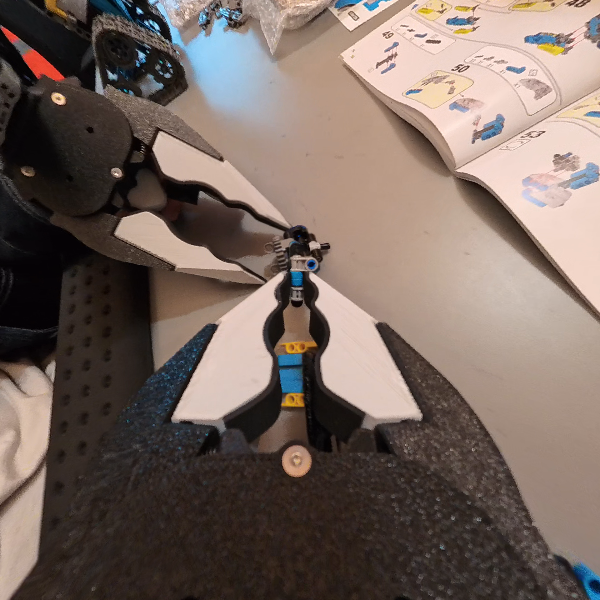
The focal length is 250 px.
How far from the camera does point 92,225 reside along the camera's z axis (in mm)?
157

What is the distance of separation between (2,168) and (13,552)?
0.315m

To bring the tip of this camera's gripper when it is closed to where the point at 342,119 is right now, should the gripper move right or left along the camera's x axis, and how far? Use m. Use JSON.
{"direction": "right", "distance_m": 0.039}

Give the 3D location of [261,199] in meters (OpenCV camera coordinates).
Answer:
(-0.028, -0.073, 0.182)

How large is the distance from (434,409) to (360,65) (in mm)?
299

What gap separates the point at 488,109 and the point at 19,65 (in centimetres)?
167.4

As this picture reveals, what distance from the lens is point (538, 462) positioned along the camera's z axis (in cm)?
12.0

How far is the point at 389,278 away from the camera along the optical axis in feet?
0.561

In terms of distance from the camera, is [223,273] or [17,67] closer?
[223,273]

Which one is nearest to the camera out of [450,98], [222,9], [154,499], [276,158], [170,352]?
[154,499]

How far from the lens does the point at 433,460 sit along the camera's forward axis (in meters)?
0.055

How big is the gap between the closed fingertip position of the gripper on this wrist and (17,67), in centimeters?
158.0

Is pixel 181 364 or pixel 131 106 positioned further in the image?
pixel 131 106

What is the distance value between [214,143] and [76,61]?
37.88 inches

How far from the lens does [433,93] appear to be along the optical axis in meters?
0.180

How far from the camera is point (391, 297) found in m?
0.166

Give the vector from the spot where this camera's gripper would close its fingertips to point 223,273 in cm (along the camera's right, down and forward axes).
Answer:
(-5.5, -0.4, 3.1)

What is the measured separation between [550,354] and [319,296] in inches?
4.96

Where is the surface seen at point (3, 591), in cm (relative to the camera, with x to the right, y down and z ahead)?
(-24.8, 24.4, 21.1)

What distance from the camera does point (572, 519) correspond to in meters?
0.111

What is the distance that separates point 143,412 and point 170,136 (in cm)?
16.8

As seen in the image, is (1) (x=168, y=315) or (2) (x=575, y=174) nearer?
(2) (x=575, y=174)

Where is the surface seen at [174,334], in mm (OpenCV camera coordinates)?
(-110, 30, 220)

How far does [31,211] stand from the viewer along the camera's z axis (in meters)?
0.242

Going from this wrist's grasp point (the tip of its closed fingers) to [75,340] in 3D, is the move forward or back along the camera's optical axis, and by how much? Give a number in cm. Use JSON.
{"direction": "forward", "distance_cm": 7.6}

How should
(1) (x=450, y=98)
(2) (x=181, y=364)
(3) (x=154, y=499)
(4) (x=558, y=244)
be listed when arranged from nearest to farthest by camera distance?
(3) (x=154, y=499), (2) (x=181, y=364), (4) (x=558, y=244), (1) (x=450, y=98)

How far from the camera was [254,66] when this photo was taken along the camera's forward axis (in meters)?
0.299
